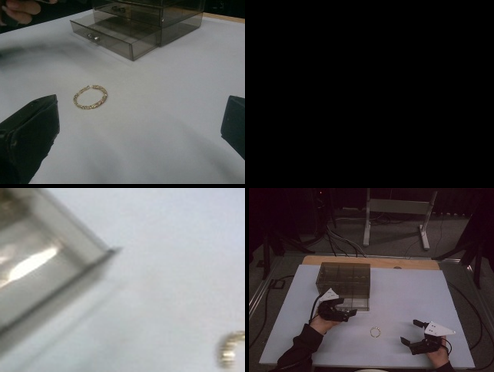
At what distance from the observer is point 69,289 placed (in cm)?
18.4

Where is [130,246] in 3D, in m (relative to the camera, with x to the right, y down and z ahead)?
(0.005, -0.024, 0.253)

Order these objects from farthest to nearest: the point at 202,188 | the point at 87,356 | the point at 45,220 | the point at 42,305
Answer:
the point at 202,188
the point at 45,220
the point at 87,356
the point at 42,305

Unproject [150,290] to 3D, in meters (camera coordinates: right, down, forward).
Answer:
(0.017, 0.006, 0.236)

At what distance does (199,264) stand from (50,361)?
134mm

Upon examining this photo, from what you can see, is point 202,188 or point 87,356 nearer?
point 87,356

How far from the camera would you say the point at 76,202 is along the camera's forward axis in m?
0.262

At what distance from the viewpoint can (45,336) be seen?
0.192 metres

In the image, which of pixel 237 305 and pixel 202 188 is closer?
pixel 237 305

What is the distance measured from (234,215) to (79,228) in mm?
145

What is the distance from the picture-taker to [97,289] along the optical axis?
8.75 inches

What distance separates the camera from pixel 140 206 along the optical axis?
0.282m

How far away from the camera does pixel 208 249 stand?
278 millimetres

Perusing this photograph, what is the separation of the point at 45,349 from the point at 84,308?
36 mm

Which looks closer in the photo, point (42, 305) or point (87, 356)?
point (42, 305)

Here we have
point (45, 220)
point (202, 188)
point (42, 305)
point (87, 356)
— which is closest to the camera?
point (42, 305)

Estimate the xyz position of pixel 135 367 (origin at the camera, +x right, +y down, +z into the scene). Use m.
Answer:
(0.006, 0.047, 0.201)

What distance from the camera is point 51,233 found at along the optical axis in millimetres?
234

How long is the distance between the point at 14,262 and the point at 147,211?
0.118 m

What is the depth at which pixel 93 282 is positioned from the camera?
22.0cm

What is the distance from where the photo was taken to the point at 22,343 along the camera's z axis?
0.607 feet

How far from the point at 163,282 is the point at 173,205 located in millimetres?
83

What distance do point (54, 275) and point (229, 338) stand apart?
4.52 inches
